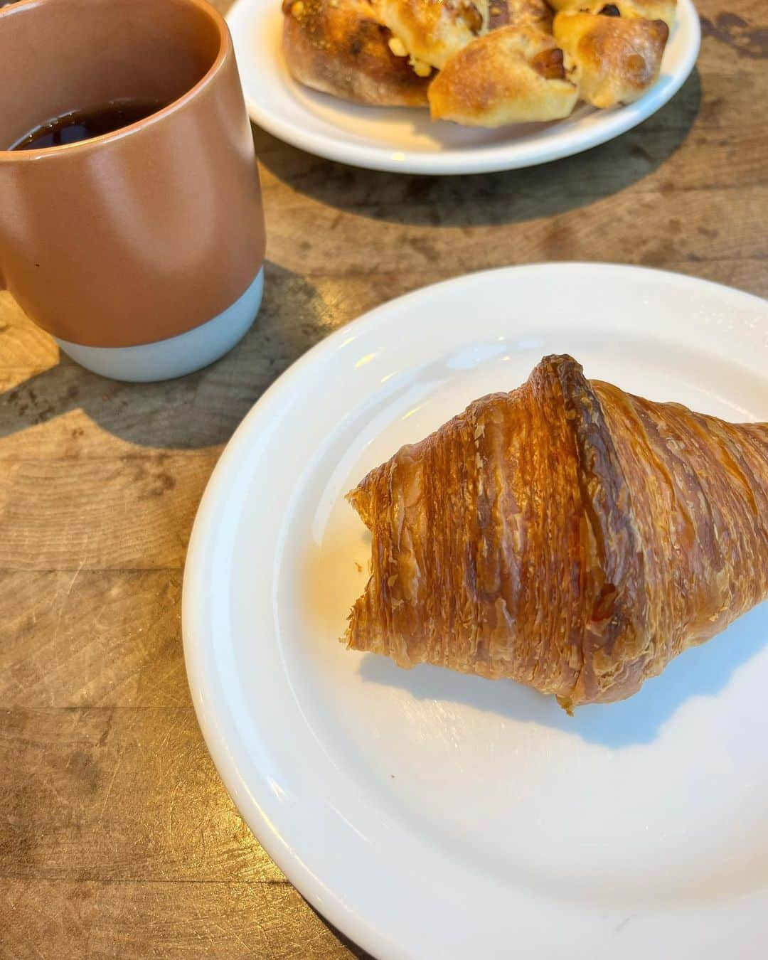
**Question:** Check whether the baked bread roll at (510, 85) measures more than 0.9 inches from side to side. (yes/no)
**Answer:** yes

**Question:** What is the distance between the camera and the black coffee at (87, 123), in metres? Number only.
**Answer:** 0.358

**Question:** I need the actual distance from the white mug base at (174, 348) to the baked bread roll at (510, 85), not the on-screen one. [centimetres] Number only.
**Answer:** 18.0

